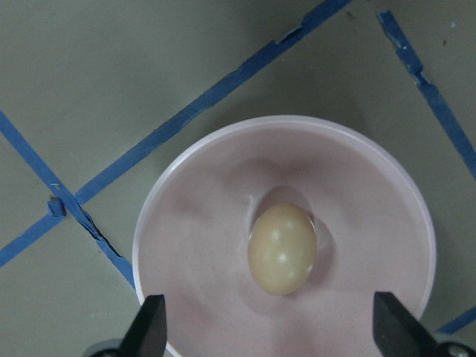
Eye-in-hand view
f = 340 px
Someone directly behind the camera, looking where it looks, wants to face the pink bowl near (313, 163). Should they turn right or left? right
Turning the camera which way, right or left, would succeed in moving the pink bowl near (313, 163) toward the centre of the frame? right
